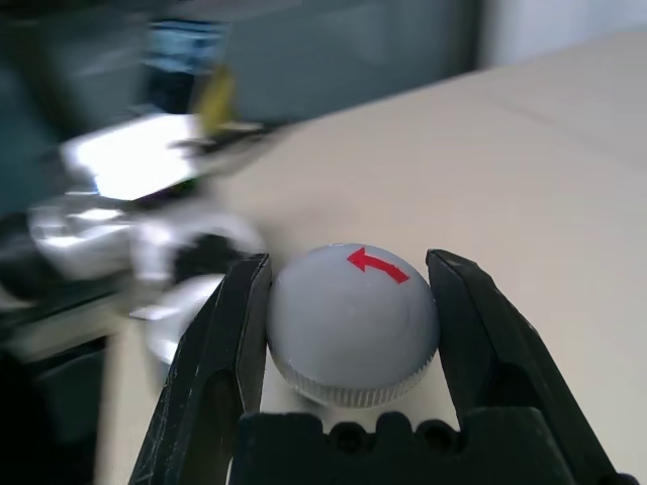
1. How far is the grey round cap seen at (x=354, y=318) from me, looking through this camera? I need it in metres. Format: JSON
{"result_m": 0.102}
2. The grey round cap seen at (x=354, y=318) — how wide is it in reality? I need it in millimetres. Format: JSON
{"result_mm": 47}
